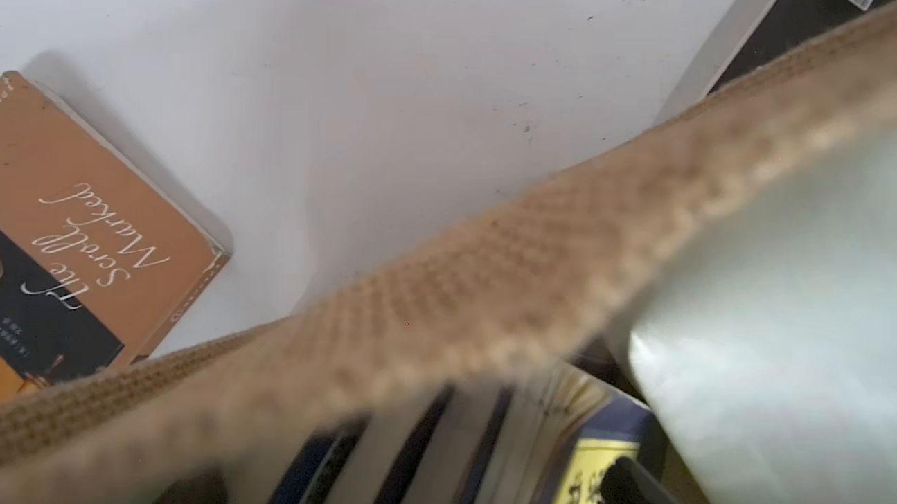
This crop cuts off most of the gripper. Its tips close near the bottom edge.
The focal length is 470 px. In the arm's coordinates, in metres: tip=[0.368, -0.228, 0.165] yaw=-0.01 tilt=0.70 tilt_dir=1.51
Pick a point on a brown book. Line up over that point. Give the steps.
Brown book: pixel (24, 266)
Going straight down, the gripper lands at: (400, 388)
Offset right in the image ≈ -0.194 m
Offset up in the image ≈ 0.059 m
Image right, in the arm's axes = (cos(yaw), sin(yaw)) = (cos(-0.01), sin(-0.01)) = (1.000, -0.010)
Image up, in the arm's axes = (-sin(yaw), cos(yaw)) = (0.010, 1.000)
Move = offset right × image right + offset up × image up = -0.194 × (1.000, -0.010) + 0.059 × (0.010, 1.000) = (-0.193, 0.061) m
New position = tip + move = (0.368, -0.228) + (-0.193, 0.061) = (0.175, -0.167) m
Distance to move = √((-0.193)² + 0.061²) = 0.202 m
Already lined up (within 0.02 m)? 0.202 ≥ 0.02, so no
